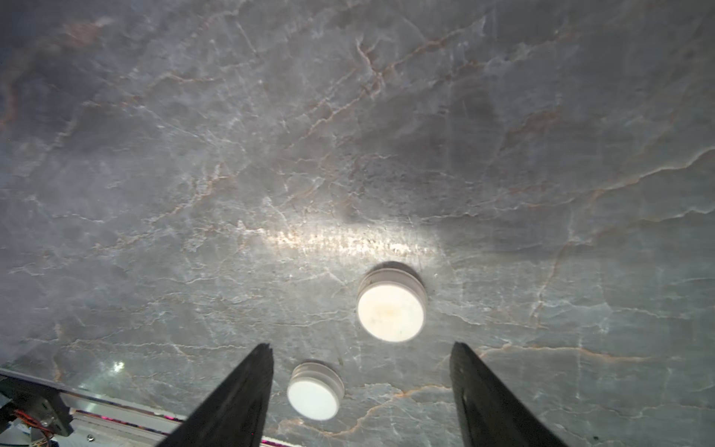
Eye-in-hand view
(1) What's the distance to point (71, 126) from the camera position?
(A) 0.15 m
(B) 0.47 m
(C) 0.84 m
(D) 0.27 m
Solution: (A)
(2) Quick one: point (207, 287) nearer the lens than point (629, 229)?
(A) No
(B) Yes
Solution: (A)
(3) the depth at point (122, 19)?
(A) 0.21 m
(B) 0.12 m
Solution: (B)
